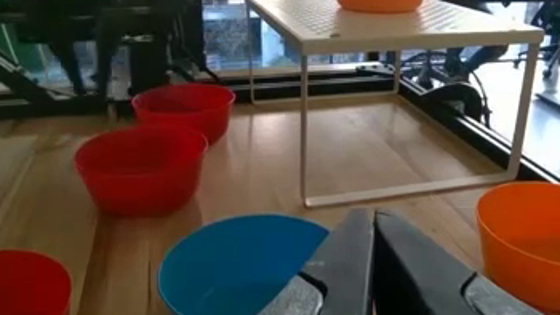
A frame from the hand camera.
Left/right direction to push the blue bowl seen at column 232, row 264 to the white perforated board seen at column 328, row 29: right.
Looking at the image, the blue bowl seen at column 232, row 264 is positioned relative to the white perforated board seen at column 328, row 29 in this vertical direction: down.
